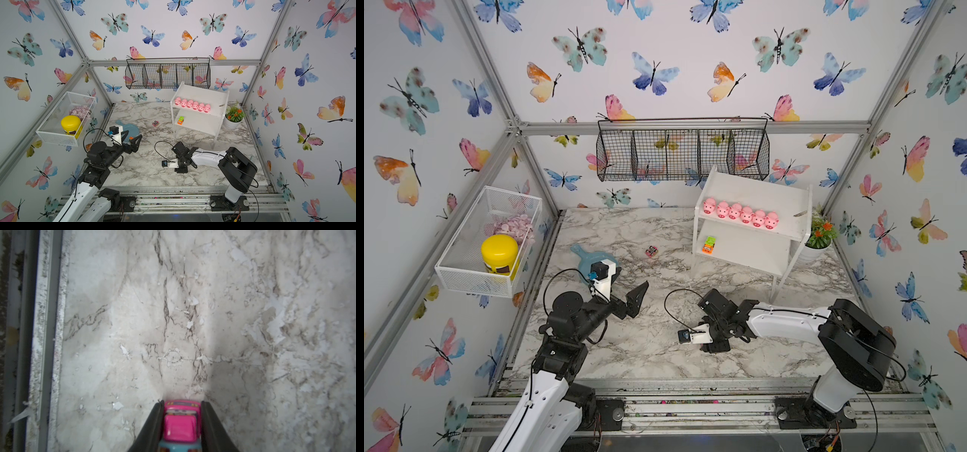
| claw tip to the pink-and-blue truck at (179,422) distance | 0.022 m. |
